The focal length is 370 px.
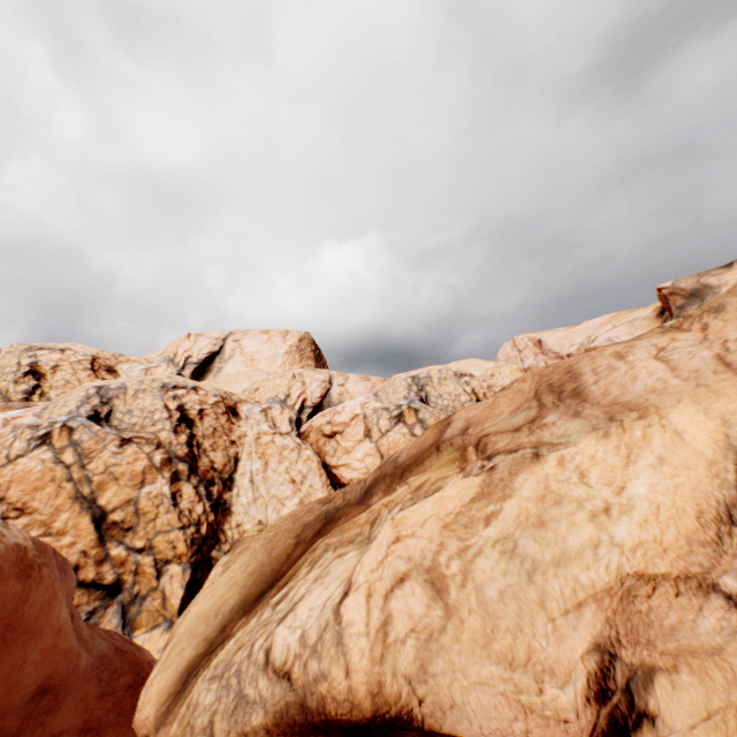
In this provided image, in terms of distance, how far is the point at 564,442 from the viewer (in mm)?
5445

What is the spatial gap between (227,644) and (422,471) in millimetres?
4613

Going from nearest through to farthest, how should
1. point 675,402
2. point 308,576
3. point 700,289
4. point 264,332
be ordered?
point 675,402
point 308,576
point 700,289
point 264,332

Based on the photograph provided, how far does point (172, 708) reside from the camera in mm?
5473

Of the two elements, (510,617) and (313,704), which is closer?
(510,617)

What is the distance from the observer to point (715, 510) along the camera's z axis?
388 centimetres

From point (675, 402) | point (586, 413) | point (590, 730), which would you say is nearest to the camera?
point (590, 730)

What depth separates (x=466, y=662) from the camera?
11.3 feet

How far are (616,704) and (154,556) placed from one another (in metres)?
27.7

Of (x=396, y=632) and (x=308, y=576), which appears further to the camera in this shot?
(x=308, y=576)

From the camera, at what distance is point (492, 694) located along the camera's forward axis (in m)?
3.35

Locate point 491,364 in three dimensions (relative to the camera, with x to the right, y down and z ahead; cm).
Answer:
(1865, -61, 5603)

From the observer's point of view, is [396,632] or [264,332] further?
[264,332]

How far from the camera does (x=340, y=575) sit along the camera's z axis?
18.3ft

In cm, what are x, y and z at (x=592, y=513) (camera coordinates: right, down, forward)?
(238, 154, 392)

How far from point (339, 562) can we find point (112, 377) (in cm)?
7606

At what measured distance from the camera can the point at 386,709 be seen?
3.57 meters

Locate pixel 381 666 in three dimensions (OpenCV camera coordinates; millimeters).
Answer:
(130, 2931, 3629)

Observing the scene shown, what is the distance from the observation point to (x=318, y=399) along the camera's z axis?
41.2 m

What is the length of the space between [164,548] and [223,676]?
23151mm

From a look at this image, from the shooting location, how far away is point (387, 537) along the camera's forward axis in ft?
13.7

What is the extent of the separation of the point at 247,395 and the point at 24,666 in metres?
33.4

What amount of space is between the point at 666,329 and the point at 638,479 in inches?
293
